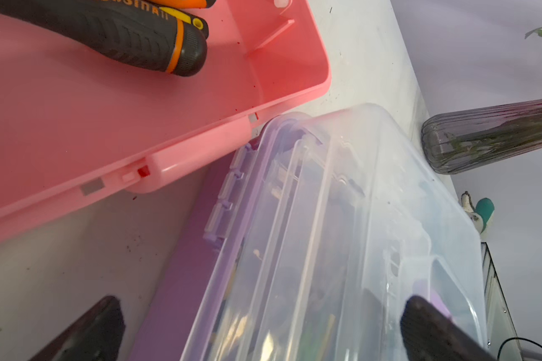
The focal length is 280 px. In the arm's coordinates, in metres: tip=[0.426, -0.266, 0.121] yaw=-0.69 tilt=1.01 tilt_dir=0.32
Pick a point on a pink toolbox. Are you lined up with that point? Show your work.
Pink toolbox: at (16, 127)
Where the gripper would land if it went straight down: (164, 288)
Gap right in the image ≈ -0.080 m
Gap up in the image ≈ 0.072 m
Image right, in the arm's axes = (cos(yaw), sin(yaw)) = (cos(-0.69), sin(-0.69)) = (0.771, -0.637)
Image up, in the arm's axes = (-sin(yaw), cos(yaw)) = (0.637, 0.771)
Move = gap right × image right + gap up × image up = -0.080 × (0.771, -0.637) + 0.072 × (0.637, 0.771) = (-0.016, 0.106) m
Target = tip + move = (0.426, -0.266) + (-0.016, 0.106) = (0.410, -0.160) m
Length of the move = √((-0.016)² + 0.106²) = 0.107 m
Lined up (within 0.02 m)? 0.107 ≥ 0.02, so no
